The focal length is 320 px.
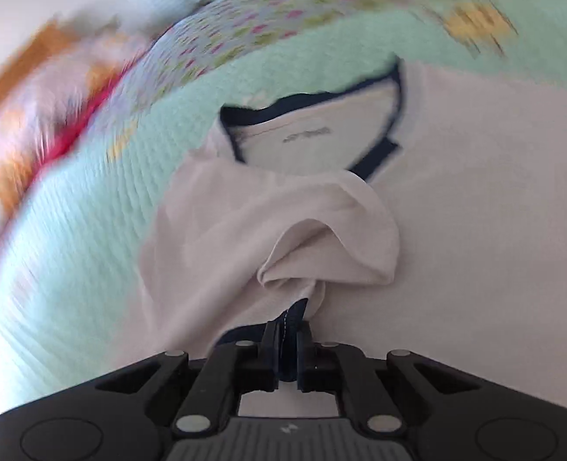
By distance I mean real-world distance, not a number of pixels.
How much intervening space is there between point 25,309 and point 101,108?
2.269 ft

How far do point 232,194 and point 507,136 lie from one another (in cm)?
18.8

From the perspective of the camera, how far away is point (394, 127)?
0.200m

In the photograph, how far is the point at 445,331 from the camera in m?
0.124

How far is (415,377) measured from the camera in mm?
70

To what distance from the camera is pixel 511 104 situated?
15.8 cm

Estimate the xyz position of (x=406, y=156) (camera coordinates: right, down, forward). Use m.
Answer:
(0.074, -0.046, 0.183)

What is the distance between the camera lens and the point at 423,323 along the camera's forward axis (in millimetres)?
131

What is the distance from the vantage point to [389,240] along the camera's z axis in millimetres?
148

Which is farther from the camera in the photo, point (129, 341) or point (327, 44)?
point (327, 44)

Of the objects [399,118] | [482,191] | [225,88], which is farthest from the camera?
[225,88]

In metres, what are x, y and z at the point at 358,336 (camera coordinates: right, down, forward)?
(0.036, 0.050, 0.146)

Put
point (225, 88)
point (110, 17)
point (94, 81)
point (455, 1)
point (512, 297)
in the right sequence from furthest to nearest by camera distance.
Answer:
1. point (110, 17)
2. point (94, 81)
3. point (225, 88)
4. point (455, 1)
5. point (512, 297)

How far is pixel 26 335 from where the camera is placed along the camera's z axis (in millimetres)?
442

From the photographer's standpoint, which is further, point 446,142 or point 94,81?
point 94,81

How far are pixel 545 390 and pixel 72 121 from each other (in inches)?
44.94

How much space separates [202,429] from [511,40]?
310 millimetres

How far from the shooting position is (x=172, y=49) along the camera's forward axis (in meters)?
0.899

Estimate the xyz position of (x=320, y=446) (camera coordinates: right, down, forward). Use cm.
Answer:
(0.6, 3.8, 4.7)

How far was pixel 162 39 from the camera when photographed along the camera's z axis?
108.9 centimetres

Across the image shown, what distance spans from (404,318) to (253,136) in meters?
0.210

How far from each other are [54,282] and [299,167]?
48.0 centimetres

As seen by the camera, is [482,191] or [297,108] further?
[297,108]
